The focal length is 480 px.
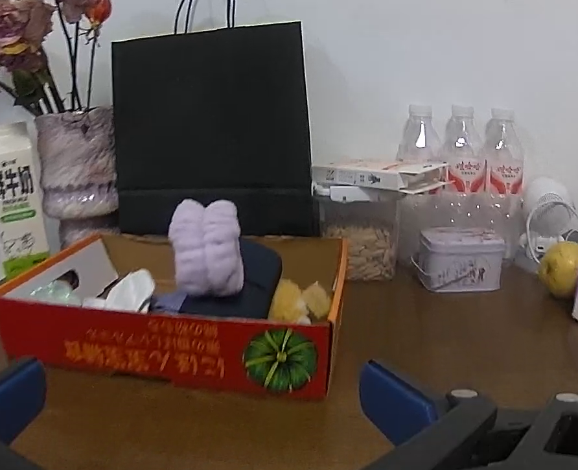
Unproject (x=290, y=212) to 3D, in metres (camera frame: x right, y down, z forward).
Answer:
(0.002, -0.027, 0.589)

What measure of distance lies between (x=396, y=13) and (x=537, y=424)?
66.1 cm

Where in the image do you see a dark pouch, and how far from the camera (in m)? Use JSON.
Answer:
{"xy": [255, 292], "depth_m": 0.421}

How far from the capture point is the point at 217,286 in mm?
377

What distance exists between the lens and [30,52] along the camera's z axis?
1.589ft

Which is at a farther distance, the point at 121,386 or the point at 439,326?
the point at 439,326

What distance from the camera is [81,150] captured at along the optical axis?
585 mm

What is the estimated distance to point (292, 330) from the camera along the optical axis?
1.167 ft

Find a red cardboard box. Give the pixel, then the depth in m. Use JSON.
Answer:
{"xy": [164, 354], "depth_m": 0.382}

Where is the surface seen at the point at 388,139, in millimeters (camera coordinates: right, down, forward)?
(146, -137, 677)

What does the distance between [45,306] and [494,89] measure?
0.646 m

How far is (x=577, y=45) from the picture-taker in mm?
612

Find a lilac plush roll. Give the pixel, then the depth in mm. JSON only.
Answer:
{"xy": [208, 257], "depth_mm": 373}

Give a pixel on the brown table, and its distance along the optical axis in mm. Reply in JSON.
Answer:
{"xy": [494, 364], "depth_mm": 415}

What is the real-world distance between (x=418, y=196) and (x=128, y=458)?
0.491m

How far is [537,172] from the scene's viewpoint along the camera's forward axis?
0.669m

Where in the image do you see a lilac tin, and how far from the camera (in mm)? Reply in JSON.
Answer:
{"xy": [462, 260], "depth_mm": 572}

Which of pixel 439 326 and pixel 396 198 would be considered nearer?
pixel 439 326

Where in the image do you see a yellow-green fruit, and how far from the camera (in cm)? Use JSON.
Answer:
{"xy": [562, 268], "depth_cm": 52.1}

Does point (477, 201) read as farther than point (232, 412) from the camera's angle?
Yes

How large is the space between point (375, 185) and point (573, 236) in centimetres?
33.3

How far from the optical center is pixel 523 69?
0.632m

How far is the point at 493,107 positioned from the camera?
0.644 meters
